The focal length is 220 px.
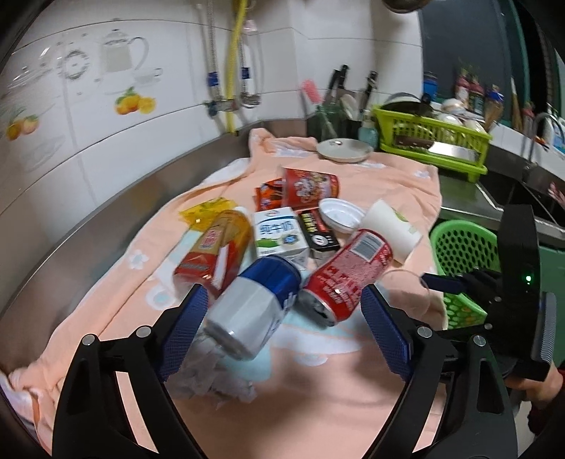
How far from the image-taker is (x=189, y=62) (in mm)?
379

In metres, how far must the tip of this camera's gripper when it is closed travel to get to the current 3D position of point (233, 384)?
0.120

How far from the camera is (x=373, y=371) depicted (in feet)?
0.563

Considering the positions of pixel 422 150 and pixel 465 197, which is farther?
pixel 422 150

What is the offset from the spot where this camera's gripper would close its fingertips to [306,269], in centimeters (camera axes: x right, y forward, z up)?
(3.1, 16.4, -2.2)

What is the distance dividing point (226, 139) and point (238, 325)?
53.5cm

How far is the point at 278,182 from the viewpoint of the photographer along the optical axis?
0.412 meters

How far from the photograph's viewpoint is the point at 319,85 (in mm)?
787

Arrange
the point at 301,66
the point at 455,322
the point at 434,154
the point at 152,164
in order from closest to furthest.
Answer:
the point at 455,322 < the point at 152,164 < the point at 434,154 < the point at 301,66

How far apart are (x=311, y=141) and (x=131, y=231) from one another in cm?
60.5

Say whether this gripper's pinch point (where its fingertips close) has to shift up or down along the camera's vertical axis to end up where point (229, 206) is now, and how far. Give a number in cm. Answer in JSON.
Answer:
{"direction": "up", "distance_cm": 7.2}

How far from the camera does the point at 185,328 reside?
82 mm

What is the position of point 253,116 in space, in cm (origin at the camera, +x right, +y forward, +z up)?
(-11.2, 71.2, 40.6)

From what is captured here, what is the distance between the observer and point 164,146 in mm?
400

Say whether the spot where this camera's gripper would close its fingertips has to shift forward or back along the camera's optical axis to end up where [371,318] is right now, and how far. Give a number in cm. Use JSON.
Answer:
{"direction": "back", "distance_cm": 3.4}

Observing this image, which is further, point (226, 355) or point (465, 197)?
point (465, 197)

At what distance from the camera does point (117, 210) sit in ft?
0.987

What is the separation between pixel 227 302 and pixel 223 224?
13.1 centimetres

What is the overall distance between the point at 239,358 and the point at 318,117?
774 mm

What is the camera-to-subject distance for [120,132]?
28.8cm

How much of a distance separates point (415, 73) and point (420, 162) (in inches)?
17.75

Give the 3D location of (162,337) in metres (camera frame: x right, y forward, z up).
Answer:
(-0.046, 0.066, -0.042)

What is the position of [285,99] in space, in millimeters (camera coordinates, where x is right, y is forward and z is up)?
(7, 681, 458)

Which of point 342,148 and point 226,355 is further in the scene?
point 342,148

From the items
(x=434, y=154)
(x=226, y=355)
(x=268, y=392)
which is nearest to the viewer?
(x=268, y=392)

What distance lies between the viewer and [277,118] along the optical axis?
734mm

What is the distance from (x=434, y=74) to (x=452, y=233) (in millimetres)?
763
